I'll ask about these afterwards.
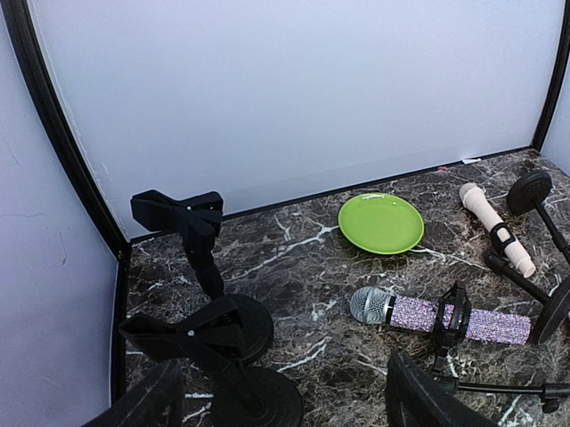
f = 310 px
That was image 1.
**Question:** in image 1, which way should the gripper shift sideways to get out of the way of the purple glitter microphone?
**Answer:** left

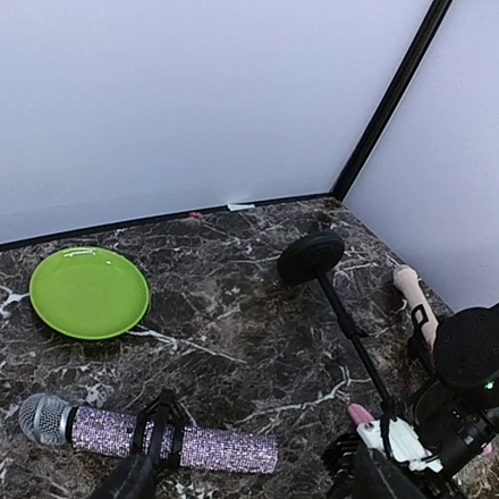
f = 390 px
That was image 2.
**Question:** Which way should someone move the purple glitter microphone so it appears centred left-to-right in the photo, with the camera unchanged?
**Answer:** right

